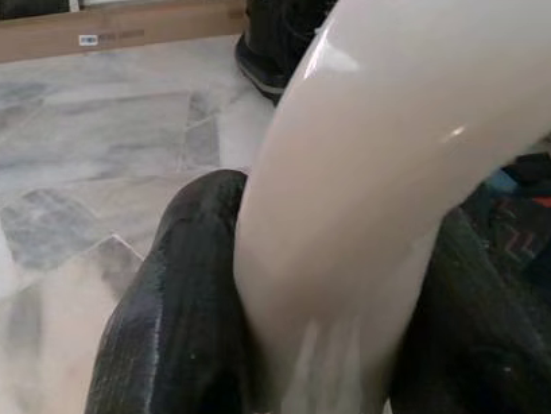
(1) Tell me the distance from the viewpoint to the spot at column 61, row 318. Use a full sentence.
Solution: The camera is separated from the spot at column 61, row 318 by 850 millimeters.
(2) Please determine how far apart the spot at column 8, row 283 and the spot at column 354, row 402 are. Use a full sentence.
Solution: The segment joining the spot at column 8, row 283 and the spot at column 354, row 402 has a length of 942 millimeters.
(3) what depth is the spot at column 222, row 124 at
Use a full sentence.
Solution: Along the camera's viewing axis, the spot at column 222, row 124 is 1213 millimeters out.
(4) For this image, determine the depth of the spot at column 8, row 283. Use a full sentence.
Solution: Relative to the camera, the spot at column 8, row 283 sits at a depth of 889 millimeters.
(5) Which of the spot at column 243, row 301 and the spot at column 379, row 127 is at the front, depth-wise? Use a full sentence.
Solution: Out of the spot at column 243, row 301 and the spot at column 379, row 127, closest to the camera is the spot at column 243, row 301.
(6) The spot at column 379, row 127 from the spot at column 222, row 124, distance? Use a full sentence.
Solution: A string stretched from the spot at column 379, row 127 to the spot at column 222, row 124 would measure 1144 millimeters.
